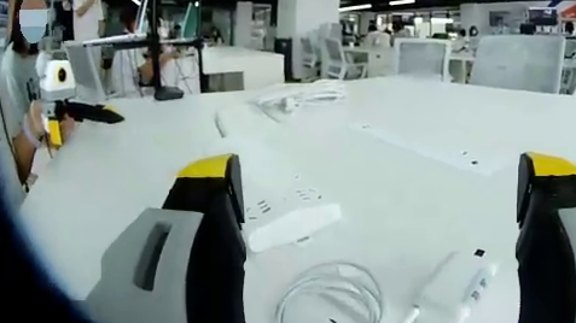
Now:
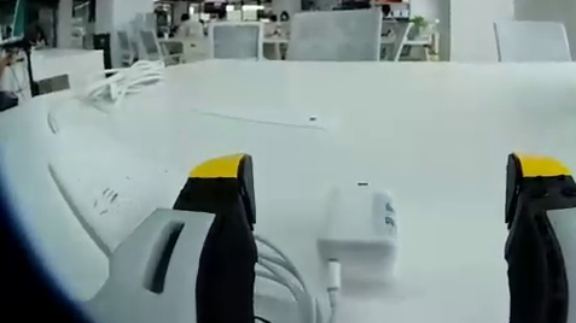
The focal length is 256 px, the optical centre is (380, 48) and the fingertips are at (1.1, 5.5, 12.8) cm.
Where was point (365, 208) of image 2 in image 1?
[465, 277]
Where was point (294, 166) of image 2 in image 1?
[438, 211]
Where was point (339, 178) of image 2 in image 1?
[471, 233]
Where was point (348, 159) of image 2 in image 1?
[492, 216]
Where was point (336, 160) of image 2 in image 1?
[477, 213]
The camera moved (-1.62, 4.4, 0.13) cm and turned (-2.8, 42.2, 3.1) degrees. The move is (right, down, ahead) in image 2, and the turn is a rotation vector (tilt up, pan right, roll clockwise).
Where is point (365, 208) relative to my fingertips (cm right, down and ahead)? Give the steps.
Match in image 1: (465, 277)
Lens distortion: too large to triangulate
Depth by eye ~ 10.7 cm
Right of the camera ~ -0.7 cm
Down from the camera ~ 7.9 cm
Offset = (right, down, depth) - fingertips = (-0.7, 7.9, 10.7) - (1.1, 5.5, 12.8) = (-1.8, 2.4, -2.1) cm
Between the fingers? no
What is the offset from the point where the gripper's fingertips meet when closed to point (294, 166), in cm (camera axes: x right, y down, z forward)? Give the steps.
Match in image 1: (438, 211)
Lens distortion: too large to triangulate
Depth by eye ~ 20.1 cm
Right of the camera ~ -7.7 cm
Down from the camera ~ 10.6 cm
Offset = (right, down, depth) - fingertips = (-7.7, 10.6, 20.1) - (1.1, 5.5, 12.8) = (-8.8, 5.1, 7.3) cm
Between the fingers? no
